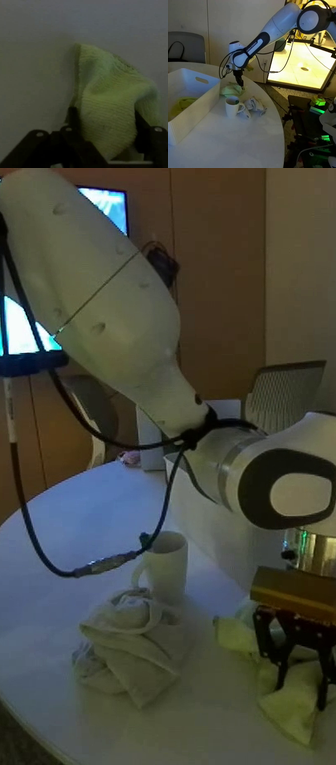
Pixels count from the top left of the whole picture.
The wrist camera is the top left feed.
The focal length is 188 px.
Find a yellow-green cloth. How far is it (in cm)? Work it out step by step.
Position in the image: (108, 102)
Edges: (75, 50), (136, 134)
Size in the image = √((136 − 75)² + (134 − 50)²) = 104 px
True size ≈ 8.5 cm
Distance from the camera = focal length × true size ÷ size in the image = 188 × 8.5 ÷ 104 = 15.4 cm
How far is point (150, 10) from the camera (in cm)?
16.6
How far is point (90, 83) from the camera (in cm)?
15.7
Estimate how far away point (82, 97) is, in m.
0.152
